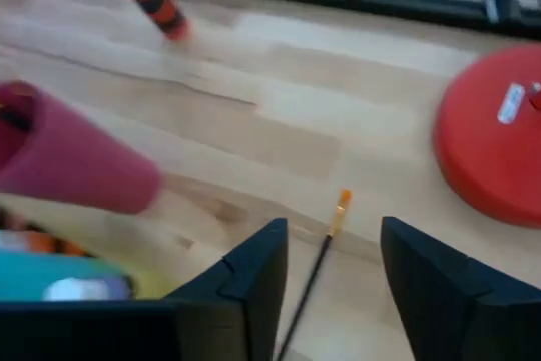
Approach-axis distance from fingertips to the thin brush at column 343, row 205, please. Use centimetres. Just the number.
15.4
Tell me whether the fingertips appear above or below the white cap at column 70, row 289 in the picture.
above
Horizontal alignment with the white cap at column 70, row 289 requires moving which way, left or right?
left
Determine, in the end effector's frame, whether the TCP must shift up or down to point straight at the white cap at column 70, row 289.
down
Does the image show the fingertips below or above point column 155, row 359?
above
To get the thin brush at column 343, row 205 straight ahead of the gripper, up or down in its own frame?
down
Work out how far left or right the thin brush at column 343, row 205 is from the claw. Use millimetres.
right: 17
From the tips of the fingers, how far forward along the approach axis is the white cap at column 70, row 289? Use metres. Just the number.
0.060
